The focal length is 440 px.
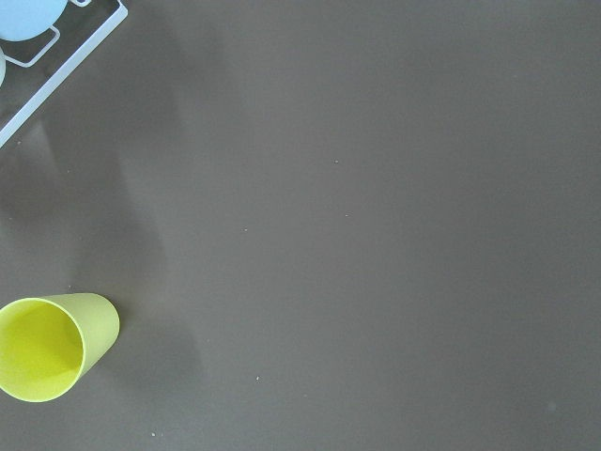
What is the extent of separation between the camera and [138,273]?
0.395 metres

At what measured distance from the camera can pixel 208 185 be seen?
392 millimetres

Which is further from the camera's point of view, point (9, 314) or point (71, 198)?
point (71, 198)

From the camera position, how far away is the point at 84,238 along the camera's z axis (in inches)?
15.58

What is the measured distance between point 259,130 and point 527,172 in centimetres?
24.0

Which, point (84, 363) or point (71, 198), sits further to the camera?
point (71, 198)

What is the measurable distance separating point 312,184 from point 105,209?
188mm

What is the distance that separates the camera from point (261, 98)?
38.9 cm

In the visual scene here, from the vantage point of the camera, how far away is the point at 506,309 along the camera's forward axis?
0.387 m

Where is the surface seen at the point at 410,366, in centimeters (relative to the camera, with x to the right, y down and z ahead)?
(9.9, 12.5, 39.0)

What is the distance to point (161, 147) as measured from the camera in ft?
1.287

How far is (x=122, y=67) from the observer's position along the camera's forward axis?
15.42 inches

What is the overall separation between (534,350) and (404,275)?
5.27 inches

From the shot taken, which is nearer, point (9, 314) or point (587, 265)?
point (9, 314)

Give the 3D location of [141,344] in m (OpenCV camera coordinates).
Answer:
(-0.145, 0.106, 0.396)

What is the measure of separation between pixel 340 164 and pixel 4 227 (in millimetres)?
312

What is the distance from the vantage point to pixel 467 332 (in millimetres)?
389

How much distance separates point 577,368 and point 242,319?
0.302 m

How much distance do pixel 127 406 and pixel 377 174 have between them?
1.015ft

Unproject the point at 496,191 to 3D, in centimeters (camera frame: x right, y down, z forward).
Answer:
(17.3, -3.2, 38.6)

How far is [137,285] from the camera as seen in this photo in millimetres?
395
